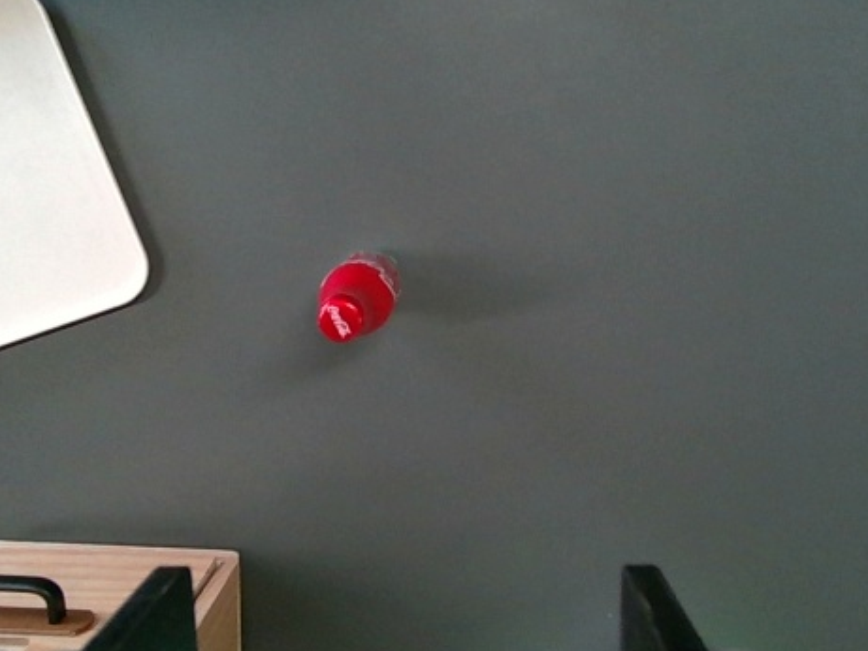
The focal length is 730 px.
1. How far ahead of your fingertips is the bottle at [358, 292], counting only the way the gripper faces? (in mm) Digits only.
330
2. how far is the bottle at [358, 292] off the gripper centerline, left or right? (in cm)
left by 4.9
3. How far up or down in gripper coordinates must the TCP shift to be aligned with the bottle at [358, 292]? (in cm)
up by 3.6
